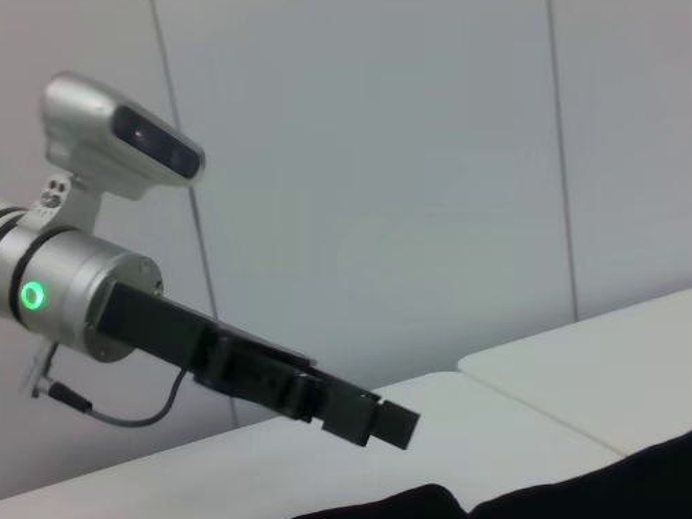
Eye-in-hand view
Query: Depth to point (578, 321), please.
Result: 96.6 centimeters
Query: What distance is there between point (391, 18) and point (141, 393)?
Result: 44.8 centimeters
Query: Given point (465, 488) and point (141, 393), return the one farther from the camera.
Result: Point (141, 393)
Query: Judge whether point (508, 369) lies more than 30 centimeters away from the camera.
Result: Yes
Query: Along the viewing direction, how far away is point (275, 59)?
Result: 79.9 centimeters
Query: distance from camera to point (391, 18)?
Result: 82.4 centimeters
